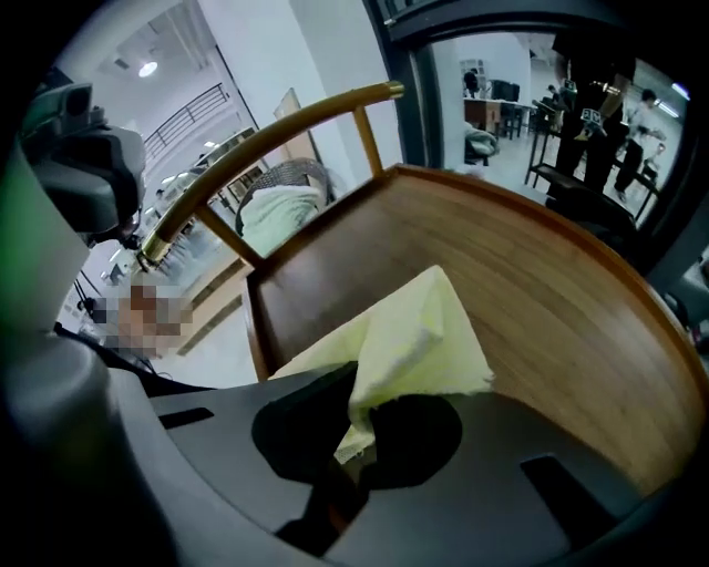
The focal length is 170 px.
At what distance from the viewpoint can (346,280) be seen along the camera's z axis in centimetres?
15.6

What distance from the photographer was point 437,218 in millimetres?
163

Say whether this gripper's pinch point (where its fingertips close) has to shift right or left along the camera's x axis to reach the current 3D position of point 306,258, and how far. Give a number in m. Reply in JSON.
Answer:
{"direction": "left", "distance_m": 0.061}

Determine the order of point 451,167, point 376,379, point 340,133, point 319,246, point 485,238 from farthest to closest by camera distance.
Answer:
point 451,167, point 340,133, point 319,246, point 485,238, point 376,379

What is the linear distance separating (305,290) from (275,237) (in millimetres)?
499

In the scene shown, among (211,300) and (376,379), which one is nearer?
(376,379)

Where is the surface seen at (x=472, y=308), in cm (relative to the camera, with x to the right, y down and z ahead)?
(7.7, 1.9, 10.6)

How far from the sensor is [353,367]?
0.337 ft

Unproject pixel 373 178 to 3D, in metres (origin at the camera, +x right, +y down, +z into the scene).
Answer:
(0.015, -0.154, 0.227)

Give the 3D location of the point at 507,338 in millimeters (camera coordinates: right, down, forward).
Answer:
(94, 37, 87)

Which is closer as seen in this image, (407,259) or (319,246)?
(407,259)

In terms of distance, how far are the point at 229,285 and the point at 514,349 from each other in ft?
5.41

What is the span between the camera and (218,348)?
0.95 metres

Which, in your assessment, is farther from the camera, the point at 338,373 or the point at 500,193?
the point at 500,193

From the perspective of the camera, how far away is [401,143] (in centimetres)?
55.1

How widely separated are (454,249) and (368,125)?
8.08 inches

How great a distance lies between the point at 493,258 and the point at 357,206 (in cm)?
17.6

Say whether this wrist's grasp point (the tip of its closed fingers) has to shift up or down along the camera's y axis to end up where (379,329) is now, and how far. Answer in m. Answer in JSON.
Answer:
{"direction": "up", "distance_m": 0.021}

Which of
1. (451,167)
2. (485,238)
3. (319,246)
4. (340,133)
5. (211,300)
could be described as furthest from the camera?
(211,300)

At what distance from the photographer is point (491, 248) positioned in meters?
0.12

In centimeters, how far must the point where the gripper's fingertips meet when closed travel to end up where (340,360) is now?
1.2

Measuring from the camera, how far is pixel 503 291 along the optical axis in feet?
0.34

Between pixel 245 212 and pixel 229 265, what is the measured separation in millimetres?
826

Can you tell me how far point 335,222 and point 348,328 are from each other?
0.492ft

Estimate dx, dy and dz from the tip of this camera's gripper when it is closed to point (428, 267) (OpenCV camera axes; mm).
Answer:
(61, -65, 30)

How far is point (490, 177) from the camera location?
63.3cm

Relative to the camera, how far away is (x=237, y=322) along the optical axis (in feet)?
3.38
